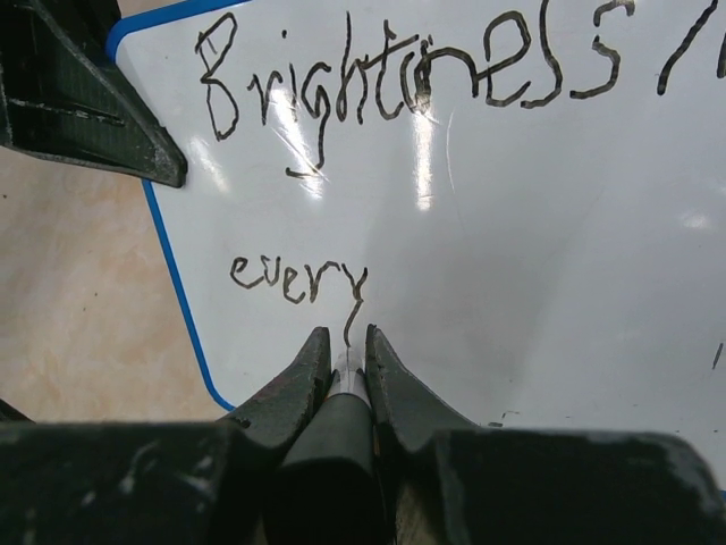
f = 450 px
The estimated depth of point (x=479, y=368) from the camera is 19.5 cm.
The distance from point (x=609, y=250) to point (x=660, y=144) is 3.7 cm.
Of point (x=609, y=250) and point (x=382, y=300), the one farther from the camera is point (x=382, y=300).
